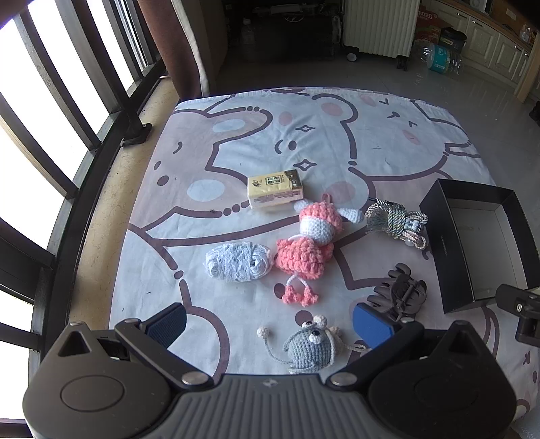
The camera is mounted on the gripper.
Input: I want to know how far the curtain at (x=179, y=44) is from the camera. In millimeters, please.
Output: 417 millimeters
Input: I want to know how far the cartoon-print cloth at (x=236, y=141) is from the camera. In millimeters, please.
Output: 436 millimeters
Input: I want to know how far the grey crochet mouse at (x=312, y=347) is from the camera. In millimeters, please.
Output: 234 millimeters
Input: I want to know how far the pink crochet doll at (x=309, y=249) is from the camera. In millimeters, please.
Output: 283 millimeters
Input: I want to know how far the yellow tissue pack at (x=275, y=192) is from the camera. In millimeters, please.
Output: 333 millimeters
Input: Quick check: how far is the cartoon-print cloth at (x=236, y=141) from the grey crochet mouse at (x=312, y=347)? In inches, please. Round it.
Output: 15 inches
